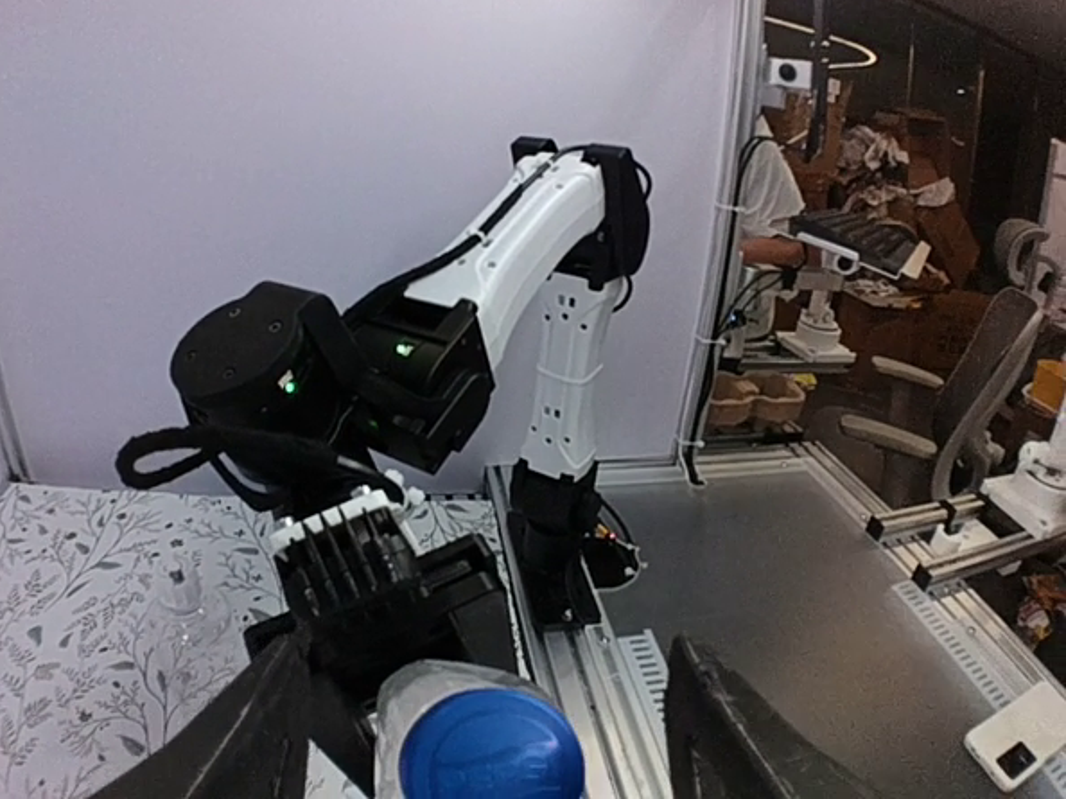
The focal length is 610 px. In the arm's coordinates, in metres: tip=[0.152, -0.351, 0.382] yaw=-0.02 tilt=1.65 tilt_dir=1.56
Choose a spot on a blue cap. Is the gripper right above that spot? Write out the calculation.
Blue cap: pixel (489, 744)
Spot straight below the gripper: (486, 679)
Error right in the picture ≈ 0.000 m
Error up in the picture ≈ -0.011 m
Picture right, in the arm's axes = (cos(yaw), sin(yaw)) = (cos(-0.02), sin(-0.02)) = (1.000, -0.020)
Picture up, in the arm's axes = (-sin(yaw), cos(yaw)) = (0.020, 1.000)
Move = error right × picture right + error up × picture up = 0.000 × (1.000, -0.020) + (-0.011) × (0.020, 1.000) = (0.000, -0.011) m
Goal = tip + move = (0.152, -0.351) + (0.000, -0.011) = (0.152, -0.362) m
Length of the move = √(0.000² + (-0.011)²) = 0.011 m
Lined up (within 0.02 m)? 0.011 < 0.02, so yes
